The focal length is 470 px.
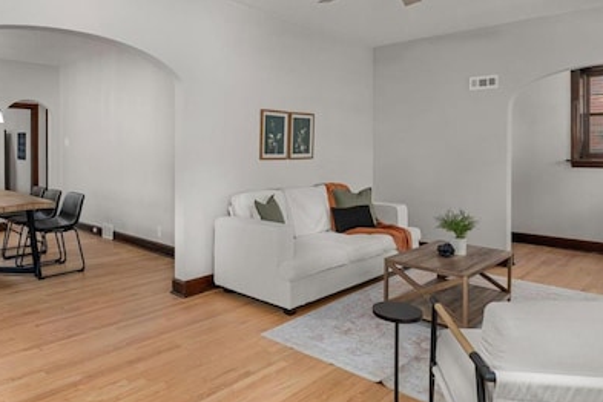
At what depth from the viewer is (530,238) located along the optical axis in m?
7.30

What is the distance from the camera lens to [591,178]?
6736 millimetres

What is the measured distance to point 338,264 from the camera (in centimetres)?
442

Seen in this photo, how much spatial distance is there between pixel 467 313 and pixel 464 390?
1.87 meters

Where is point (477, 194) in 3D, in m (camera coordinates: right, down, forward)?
(2.17, -0.11, 6.07)

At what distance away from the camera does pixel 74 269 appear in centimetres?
521

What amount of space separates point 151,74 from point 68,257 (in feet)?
8.44

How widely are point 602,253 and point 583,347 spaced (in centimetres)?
588

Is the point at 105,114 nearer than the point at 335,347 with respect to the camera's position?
No

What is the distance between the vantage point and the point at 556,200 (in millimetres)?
7046

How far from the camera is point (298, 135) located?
562 cm

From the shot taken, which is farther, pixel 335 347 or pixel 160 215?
pixel 160 215

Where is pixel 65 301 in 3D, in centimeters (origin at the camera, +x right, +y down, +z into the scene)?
(-215, 90, 419)

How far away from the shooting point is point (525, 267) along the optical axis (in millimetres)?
5878

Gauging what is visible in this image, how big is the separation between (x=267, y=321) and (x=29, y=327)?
1857 mm

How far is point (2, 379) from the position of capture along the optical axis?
2.80m

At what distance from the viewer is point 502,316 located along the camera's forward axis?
5.60 ft

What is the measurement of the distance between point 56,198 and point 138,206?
1.22 metres

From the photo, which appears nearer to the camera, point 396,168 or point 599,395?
point 599,395

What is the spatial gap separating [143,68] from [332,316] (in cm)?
419

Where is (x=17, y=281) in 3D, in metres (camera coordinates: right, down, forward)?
(-2.95, 0.83, 4.73)

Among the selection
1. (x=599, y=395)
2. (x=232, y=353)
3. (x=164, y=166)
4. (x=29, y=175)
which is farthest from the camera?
(x=29, y=175)

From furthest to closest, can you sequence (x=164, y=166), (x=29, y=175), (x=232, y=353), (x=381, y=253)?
(x=29, y=175) → (x=164, y=166) → (x=381, y=253) → (x=232, y=353)
